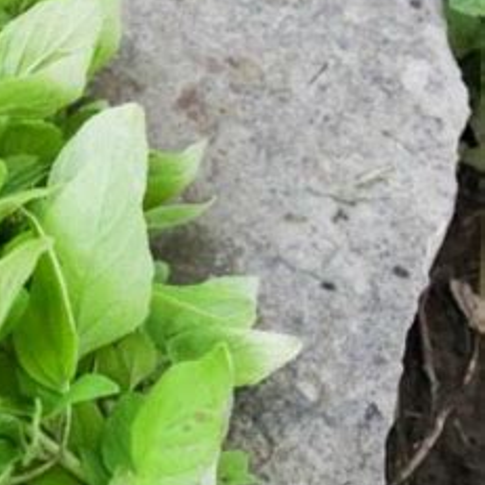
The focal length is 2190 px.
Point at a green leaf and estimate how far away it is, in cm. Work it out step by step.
Location: (103, 225)
Edge pixels: (101, 345), (103, 112)
Size in the image = sqrt((103 - 101)^2 + (345 - 112)^2) = 233 px
Real size: about 3.8 cm
Depth = focal length * real size / size in the image = 2190 * 3.8 / 233 = 35.7 cm
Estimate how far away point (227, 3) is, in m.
0.468
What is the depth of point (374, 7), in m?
0.469
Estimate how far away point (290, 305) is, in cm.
42.7
